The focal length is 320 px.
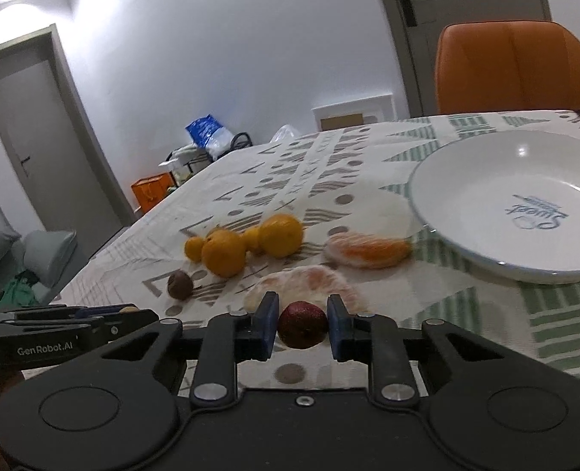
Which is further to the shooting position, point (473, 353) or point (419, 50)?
point (419, 50)

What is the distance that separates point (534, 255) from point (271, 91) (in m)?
1.820

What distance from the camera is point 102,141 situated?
7.702ft

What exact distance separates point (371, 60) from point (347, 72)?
151mm

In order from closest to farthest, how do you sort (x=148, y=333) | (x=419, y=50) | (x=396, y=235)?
(x=148, y=333) → (x=396, y=235) → (x=419, y=50)

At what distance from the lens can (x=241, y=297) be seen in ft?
0.813

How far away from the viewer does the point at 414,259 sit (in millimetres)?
213

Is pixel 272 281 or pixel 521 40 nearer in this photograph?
pixel 272 281

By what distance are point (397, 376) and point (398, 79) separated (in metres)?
1.708

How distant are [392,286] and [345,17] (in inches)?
64.28

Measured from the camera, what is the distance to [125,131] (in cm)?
234.7

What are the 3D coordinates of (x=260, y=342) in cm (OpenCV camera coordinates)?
(-0.9, 3.2, 9.3)

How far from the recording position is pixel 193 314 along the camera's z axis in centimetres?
24.7

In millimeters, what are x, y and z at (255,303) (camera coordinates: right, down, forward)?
(-24, 48, 218)

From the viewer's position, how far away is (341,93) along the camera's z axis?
63.46 inches

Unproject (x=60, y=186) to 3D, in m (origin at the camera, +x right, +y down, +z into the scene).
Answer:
(-1.914, -0.385, 2.137)

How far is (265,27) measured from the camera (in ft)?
4.976

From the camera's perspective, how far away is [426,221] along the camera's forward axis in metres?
0.187

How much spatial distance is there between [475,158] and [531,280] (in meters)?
0.158

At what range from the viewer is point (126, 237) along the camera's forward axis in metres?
0.434

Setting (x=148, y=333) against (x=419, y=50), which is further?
(x=419, y=50)

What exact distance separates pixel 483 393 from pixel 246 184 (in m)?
0.415

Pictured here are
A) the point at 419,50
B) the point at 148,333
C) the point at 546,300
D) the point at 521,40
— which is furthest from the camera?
the point at 419,50
